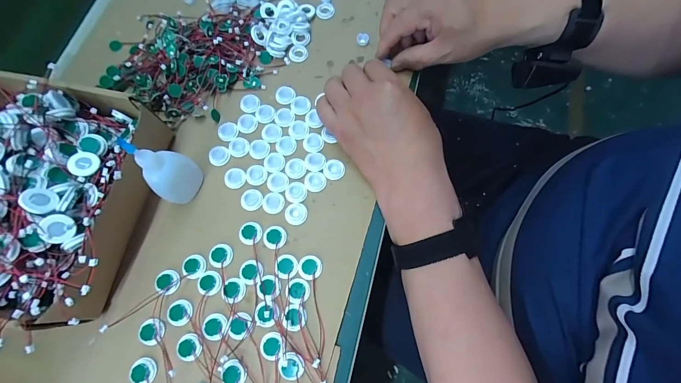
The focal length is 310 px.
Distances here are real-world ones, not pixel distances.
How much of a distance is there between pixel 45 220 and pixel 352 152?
26.0 cm

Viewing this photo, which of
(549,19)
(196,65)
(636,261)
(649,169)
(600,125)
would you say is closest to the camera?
(636,261)

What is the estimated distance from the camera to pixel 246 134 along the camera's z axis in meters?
0.353

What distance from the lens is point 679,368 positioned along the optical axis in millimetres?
172

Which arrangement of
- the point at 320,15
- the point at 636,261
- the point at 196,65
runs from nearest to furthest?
1. the point at 636,261
2. the point at 196,65
3. the point at 320,15

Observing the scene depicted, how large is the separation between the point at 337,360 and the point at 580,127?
1.319m

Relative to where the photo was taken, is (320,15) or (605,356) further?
(320,15)

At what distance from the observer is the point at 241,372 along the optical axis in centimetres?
27.8

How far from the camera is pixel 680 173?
9.19 inches

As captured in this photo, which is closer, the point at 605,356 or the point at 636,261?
the point at 605,356

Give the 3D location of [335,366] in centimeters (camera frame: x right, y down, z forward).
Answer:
(-0.4, 15.7, 28.0)

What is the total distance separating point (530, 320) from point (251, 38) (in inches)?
16.56

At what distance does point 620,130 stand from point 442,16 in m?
1.263

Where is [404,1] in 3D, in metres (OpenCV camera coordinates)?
(0.067, -0.200, 0.328)

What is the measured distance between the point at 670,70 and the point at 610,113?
100.6 cm

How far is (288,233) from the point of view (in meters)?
0.319

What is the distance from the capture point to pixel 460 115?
512 mm

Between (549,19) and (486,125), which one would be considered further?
(486,125)

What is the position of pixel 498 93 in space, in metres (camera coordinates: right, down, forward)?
(0.590, -0.365, 1.164)

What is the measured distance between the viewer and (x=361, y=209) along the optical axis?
325 mm

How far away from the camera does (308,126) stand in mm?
351

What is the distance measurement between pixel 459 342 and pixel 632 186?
19.4 centimetres

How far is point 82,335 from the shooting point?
294 millimetres
